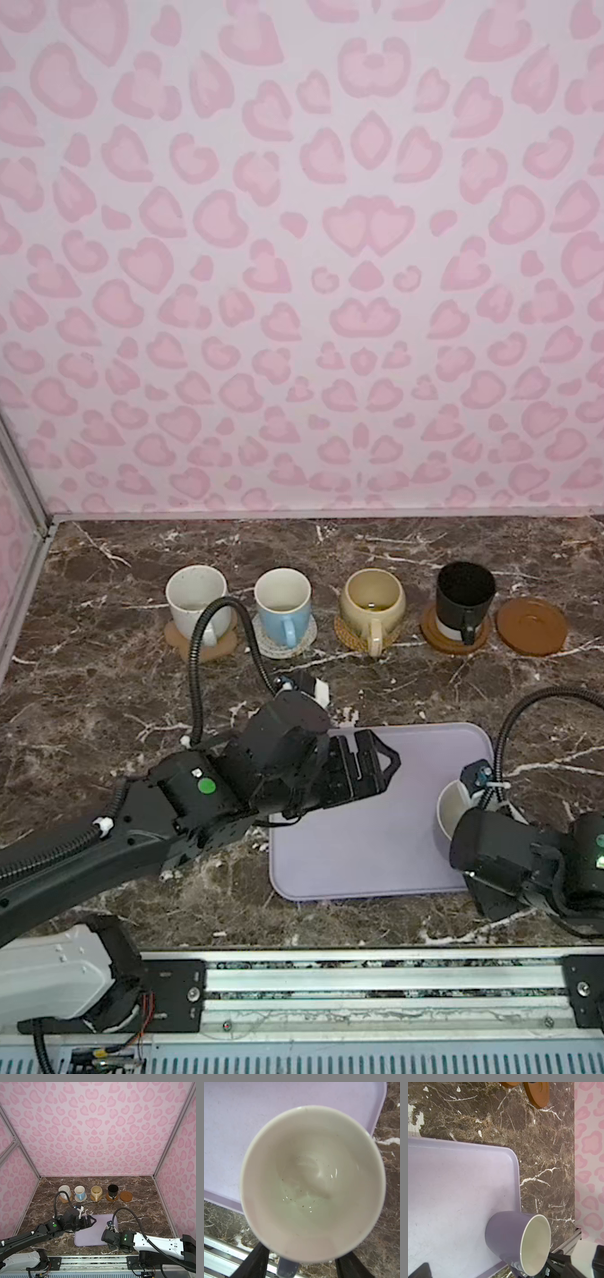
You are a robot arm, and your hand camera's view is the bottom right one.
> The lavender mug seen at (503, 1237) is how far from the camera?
Approx. 21.6 centimetres
